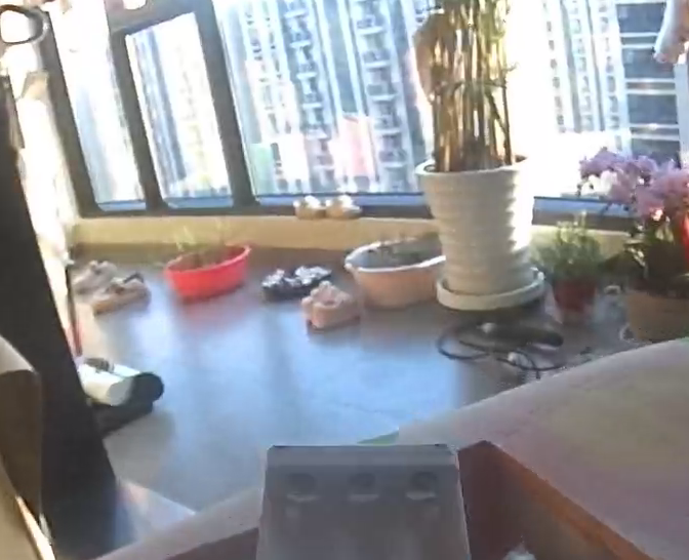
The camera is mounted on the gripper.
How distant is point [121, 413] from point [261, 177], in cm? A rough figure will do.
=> 163 centimetres.
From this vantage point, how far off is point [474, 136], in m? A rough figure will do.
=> 2.02 metres.
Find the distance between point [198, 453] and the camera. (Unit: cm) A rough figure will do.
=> 170 centimetres.
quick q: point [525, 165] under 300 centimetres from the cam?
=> Yes.
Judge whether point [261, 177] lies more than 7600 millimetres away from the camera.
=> No.
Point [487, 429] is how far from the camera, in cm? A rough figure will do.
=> 49 centimetres.
